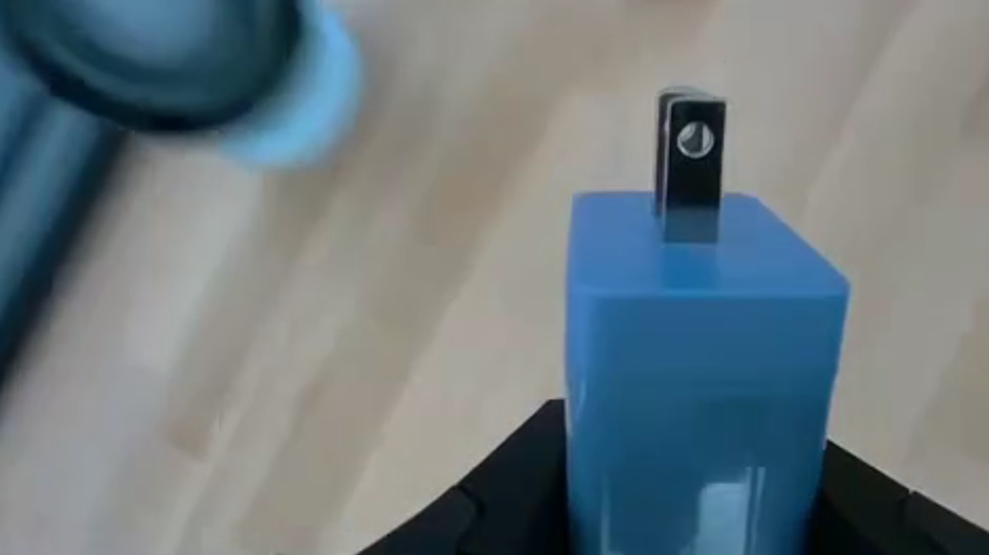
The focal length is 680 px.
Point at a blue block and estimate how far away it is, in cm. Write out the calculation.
Position in the image: (703, 320)
Endpoints: (571, 439), (823, 439)
Size in pixels = 823 - 571 = 252 px
Real size: about 2.6 cm
Distance from the camera = focal length * real size / size in pixels = 680 * 2.6 / 252 = 7.0 cm
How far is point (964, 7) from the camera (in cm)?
32.2
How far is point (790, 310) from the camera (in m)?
0.07
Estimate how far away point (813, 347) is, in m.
0.07
